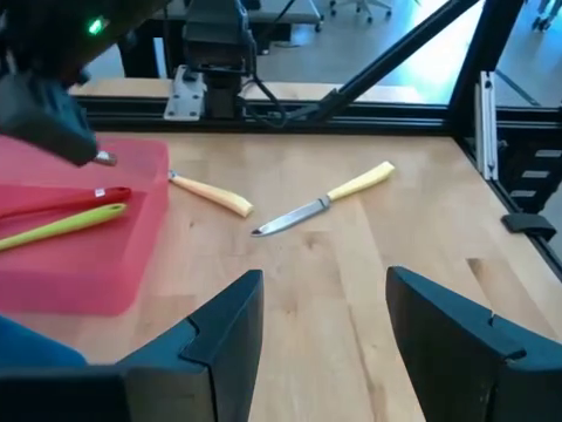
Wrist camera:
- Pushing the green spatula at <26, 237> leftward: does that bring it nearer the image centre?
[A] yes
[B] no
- B
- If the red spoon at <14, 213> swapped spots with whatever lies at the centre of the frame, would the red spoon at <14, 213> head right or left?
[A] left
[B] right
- B
